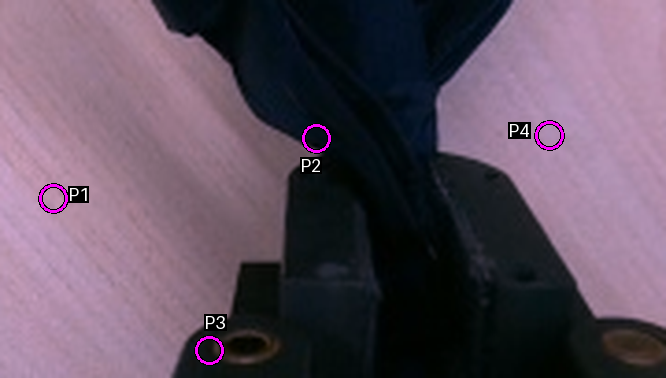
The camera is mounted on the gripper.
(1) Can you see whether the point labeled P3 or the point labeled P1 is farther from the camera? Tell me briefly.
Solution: The point labeled P1 is further.
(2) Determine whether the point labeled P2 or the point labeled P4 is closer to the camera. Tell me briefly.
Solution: the point labeled P2
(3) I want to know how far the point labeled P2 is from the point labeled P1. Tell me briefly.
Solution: It comes to 5.4 centimeters.
